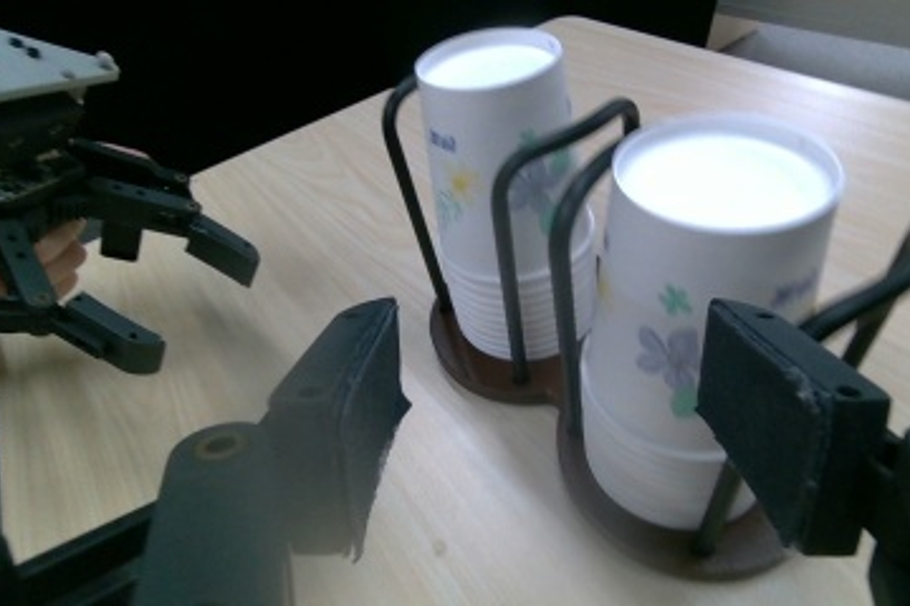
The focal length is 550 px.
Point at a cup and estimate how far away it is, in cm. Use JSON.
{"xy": [729, 180], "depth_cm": 13.4}
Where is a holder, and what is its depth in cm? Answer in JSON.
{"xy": [729, 549], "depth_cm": 19.2}
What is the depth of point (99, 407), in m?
0.295
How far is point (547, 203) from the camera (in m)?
0.209
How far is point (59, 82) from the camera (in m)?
0.225
